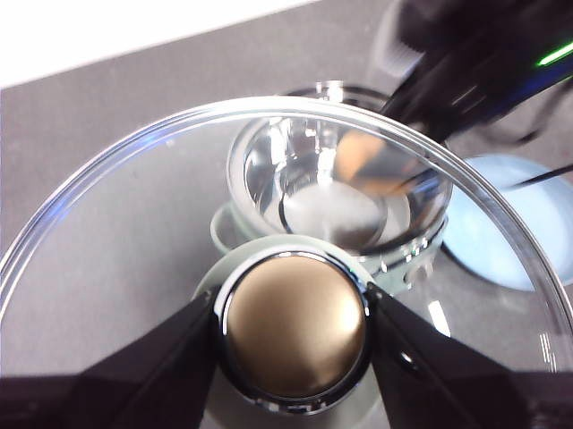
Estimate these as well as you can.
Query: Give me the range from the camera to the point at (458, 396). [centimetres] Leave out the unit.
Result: 7.0
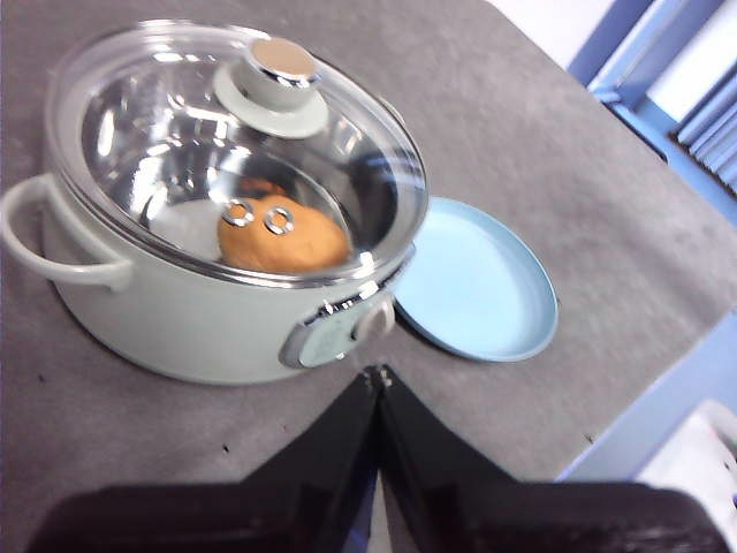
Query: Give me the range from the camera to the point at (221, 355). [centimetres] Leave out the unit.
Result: 31.3
